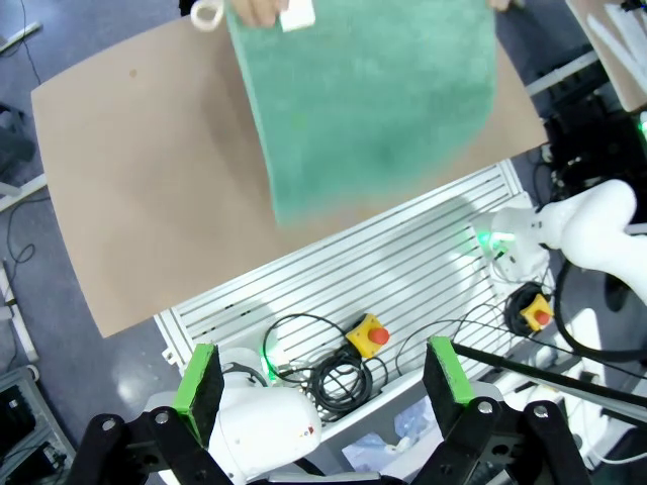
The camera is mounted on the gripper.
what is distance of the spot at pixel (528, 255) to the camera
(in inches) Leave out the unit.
34.0
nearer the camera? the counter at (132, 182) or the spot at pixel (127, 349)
counter at (132, 182)
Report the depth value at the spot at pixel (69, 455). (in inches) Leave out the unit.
47.7
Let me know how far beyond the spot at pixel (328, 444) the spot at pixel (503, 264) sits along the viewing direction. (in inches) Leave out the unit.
5.7
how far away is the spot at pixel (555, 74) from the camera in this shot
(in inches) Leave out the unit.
58.1
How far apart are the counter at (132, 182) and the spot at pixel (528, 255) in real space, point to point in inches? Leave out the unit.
37.6
